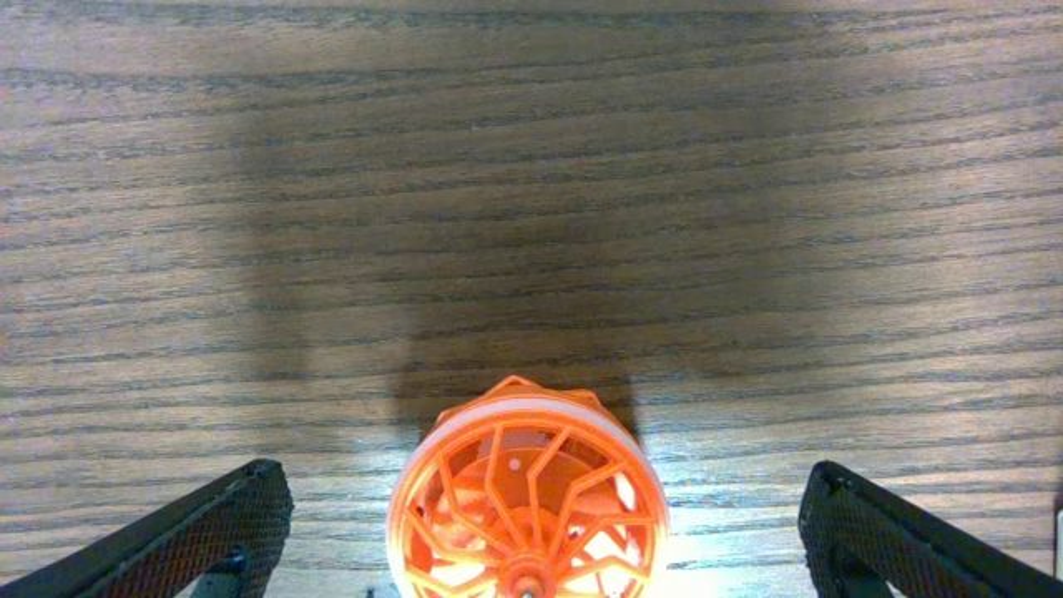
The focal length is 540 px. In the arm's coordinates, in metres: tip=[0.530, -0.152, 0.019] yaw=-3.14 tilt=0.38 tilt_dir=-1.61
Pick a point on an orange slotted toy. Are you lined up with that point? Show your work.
Orange slotted toy: at (529, 509)
Where the gripper would land: (531, 490)
Offset right in the image ≈ 0.000 m
Offset up in the image ≈ -0.002 m
Image right, in the arm's axes = (cos(yaw), sin(yaw)) = (cos(-3.14), sin(-3.14)) = (-1.000, -0.002)
Image up, in the arm's axes = (-sin(yaw), cos(yaw)) = (0.002, -1.000)
Move = offset right × image right + offset up × image up = 0.000 × (-1.000, -0.002) + (-0.002) × (0.002, -1.000) = (0.000, 0.002) m
New position = tip + move = (0.530, -0.152) + (0.000, 0.002) = (0.530, -0.150) m
Distance to move = √(0.000² + 0.002²) = 0.002 m
Lined up (within 0.02 m)? 0.002 < 0.02, so yes
